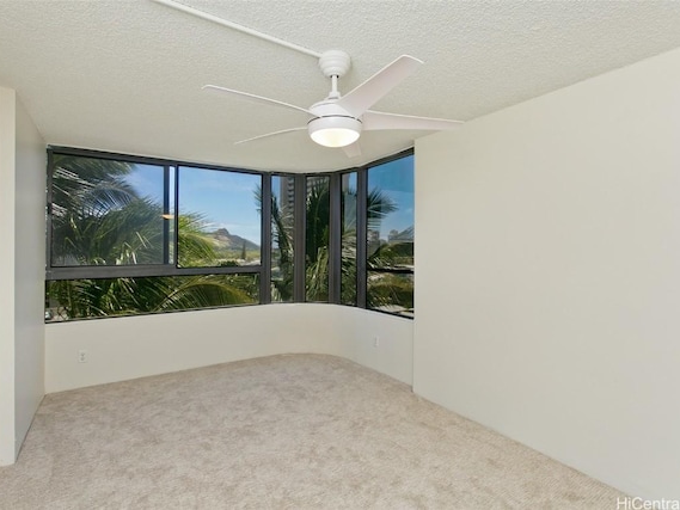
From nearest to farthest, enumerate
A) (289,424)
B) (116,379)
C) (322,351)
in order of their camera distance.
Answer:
(289,424), (116,379), (322,351)

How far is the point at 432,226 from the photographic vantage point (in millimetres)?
3387

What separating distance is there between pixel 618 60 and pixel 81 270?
441 cm

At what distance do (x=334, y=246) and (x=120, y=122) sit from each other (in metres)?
2.62

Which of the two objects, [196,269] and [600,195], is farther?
[196,269]

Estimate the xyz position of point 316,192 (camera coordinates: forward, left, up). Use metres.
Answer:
(4.96, 0.30, 0.77)

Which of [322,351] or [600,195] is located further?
[322,351]

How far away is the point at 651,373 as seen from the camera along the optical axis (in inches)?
81.2

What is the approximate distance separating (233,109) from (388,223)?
206 centimetres

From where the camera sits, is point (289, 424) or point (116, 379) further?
point (116, 379)

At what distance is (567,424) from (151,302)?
3865mm

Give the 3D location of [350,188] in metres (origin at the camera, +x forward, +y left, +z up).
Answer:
(4.73, -0.12, 0.79)

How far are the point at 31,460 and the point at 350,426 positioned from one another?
2.01 meters

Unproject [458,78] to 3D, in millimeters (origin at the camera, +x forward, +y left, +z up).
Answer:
(2242, -656, 983)

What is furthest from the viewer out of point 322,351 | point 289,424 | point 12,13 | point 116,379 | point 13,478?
point 322,351

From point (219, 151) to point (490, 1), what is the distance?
9.52 feet

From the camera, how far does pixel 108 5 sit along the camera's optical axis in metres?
1.54

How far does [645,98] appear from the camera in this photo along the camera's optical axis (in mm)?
2072

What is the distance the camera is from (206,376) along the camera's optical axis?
3974 mm

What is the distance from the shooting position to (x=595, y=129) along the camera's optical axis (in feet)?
7.47

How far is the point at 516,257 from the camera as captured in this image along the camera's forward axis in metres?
2.70

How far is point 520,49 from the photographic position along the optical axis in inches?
75.8

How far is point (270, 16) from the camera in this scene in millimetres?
1608
